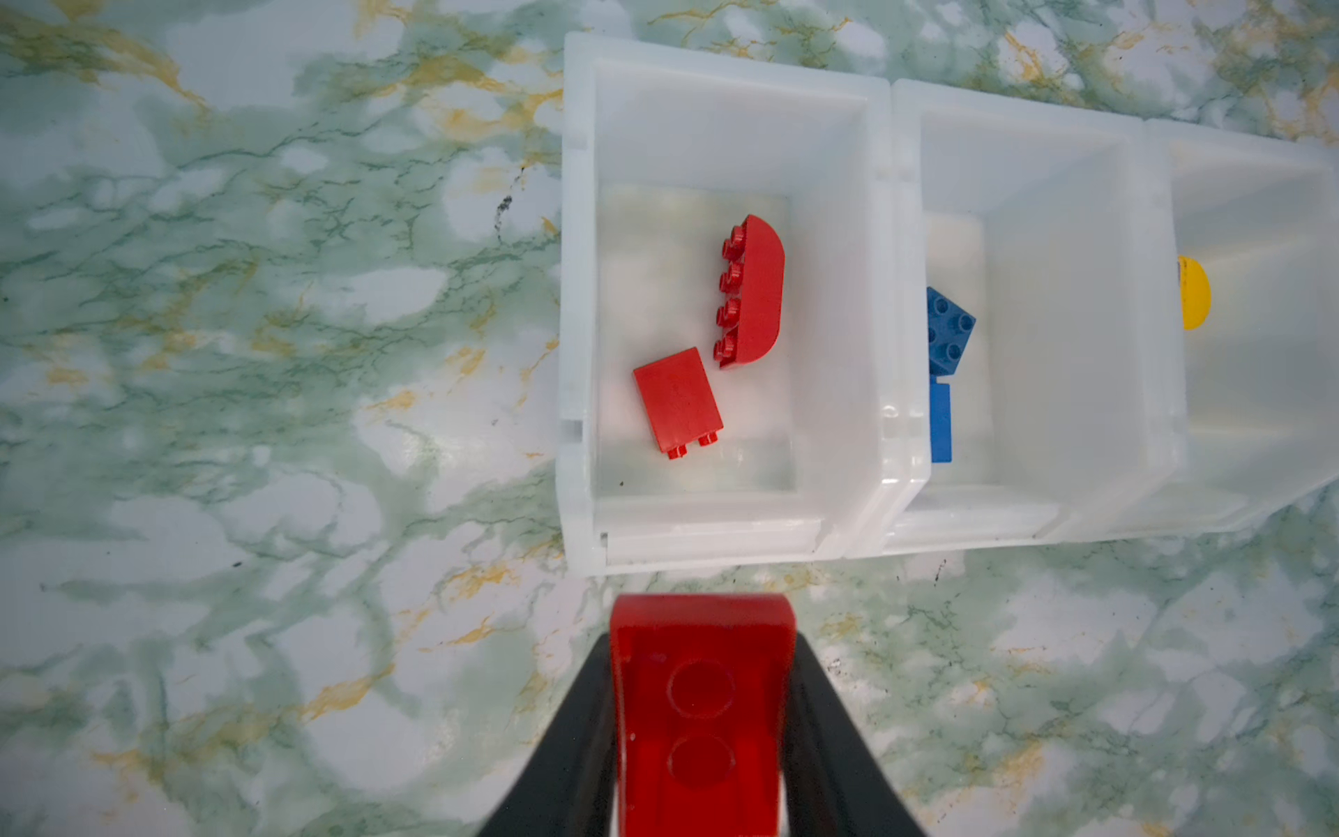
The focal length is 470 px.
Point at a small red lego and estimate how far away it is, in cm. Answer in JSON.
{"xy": [755, 254], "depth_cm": 20.9}
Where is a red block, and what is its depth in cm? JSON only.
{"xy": [676, 396], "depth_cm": 21.5}
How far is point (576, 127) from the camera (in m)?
0.153
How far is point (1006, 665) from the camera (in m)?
0.261
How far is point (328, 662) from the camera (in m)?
0.198
